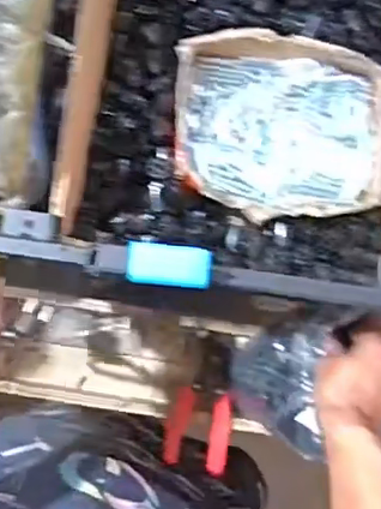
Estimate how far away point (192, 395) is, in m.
0.774
